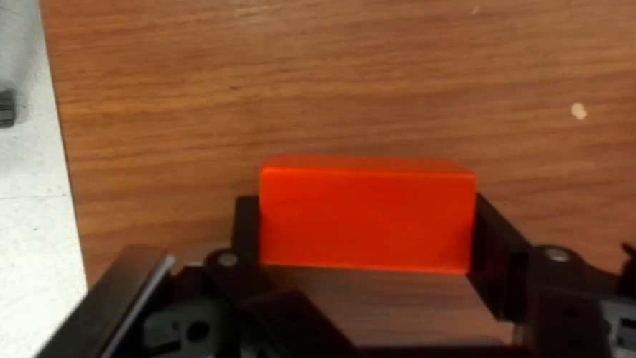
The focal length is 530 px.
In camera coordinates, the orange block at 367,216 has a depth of 14.8 cm.
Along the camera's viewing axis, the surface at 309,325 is 9.2 cm out.
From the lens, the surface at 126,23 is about 18.4 cm away.
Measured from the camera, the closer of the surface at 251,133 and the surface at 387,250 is the surface at 387,250.
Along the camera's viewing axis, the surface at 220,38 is 18.4 cm out.
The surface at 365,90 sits 18.4 cm from the camera.
